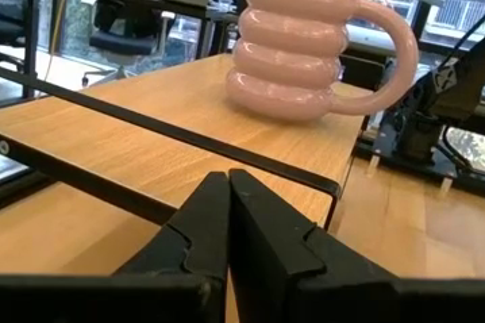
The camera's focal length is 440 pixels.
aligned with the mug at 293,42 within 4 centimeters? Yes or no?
no
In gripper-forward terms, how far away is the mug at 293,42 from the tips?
0.207 meters
